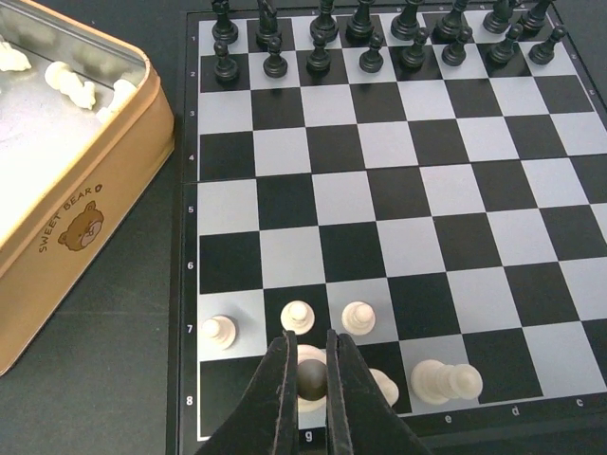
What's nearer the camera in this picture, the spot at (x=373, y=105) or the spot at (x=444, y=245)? That's the spot at (x=444, y=245).
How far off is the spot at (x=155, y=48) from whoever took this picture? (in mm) Close to 265 millimeters.
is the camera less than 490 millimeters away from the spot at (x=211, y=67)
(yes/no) yes
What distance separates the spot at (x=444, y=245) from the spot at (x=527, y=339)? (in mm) ~60 millimeters
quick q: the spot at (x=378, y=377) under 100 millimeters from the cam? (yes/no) no
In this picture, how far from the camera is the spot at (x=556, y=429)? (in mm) 166 millimeters, roughly.
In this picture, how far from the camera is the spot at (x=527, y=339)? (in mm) The depth is 180 millimeters.
